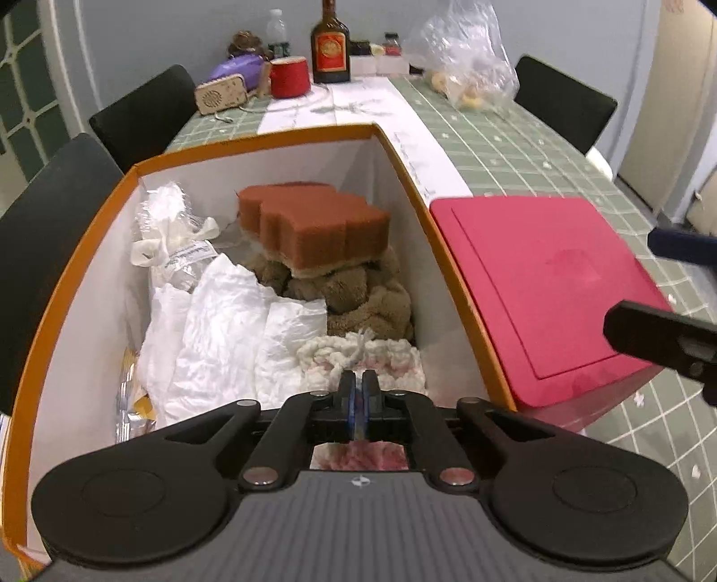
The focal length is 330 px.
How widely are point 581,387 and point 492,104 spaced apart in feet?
2.306

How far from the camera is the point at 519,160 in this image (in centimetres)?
45.6

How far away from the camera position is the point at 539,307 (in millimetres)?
120

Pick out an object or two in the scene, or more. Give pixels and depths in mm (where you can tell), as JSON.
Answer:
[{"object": "pink-and-white knitted toy", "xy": [359, 358], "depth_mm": 148}, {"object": "orange box", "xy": [81, 251], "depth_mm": 158}, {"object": "brown sponge", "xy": [314, 224], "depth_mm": 178}, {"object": "clear wrapped packet", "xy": [175, 242]}]

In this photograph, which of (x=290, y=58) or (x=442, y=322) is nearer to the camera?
(x=442, y=322)

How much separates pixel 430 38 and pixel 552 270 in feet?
2.241

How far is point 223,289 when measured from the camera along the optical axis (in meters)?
0.175

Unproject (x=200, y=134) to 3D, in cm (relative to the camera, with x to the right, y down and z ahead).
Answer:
(-31.0, -32.0, 54.0)

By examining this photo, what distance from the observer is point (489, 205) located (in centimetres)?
16.5

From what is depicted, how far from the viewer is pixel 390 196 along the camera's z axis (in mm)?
225

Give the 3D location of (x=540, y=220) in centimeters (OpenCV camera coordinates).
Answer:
(9.7, -4.3, 15.9)

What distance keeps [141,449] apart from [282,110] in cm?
68.2

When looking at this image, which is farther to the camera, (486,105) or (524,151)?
(486,105)

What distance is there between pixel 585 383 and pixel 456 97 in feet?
2.248

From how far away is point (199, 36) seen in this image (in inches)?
26.23

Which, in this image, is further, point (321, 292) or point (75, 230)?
point (75, 230)

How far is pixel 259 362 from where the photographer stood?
0.525ft

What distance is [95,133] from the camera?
389 millimetres
